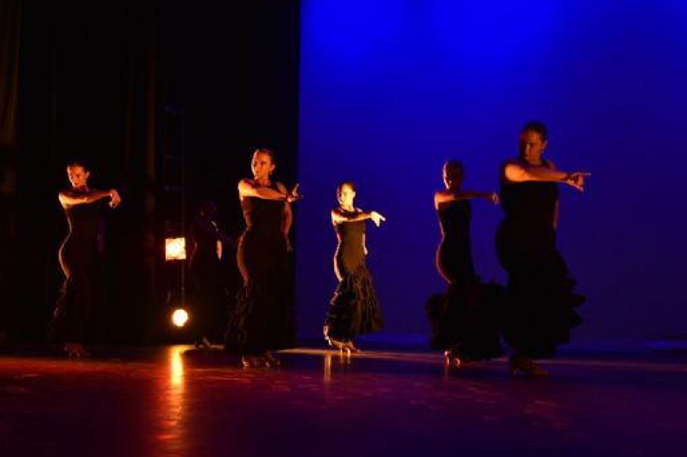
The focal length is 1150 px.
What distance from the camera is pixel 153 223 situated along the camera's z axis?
1028 centimetres

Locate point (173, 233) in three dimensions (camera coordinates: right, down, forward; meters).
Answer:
(-1.54, 0.04, 10.47)

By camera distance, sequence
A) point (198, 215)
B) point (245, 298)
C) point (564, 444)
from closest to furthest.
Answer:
point (564, 444), point (245, 298), point (198, 215)

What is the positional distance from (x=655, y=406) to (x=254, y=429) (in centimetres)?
196

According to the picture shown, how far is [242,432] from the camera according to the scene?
14.9 feet

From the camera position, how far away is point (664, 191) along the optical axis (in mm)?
10117

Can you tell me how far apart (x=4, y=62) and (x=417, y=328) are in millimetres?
4533

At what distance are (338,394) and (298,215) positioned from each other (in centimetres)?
613

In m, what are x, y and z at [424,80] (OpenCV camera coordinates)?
(0.79, -1.44, 11.29)

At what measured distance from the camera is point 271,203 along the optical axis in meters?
7.54

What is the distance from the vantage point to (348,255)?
932 cm

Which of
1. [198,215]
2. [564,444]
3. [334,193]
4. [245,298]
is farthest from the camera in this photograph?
[334,193]

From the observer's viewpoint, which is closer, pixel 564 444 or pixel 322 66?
pixel 564 444

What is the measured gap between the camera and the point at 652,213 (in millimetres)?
10171

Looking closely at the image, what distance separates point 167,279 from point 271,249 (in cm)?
321

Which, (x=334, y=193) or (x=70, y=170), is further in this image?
(x=334, y=193)

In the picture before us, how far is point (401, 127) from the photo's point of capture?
448 inches

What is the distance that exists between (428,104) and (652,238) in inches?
100

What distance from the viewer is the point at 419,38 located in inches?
446

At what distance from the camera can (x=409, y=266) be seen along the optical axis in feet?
36.9

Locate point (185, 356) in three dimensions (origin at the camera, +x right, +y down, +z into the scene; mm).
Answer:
(-1217, 981, 8885)

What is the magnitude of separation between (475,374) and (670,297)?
3.80 m
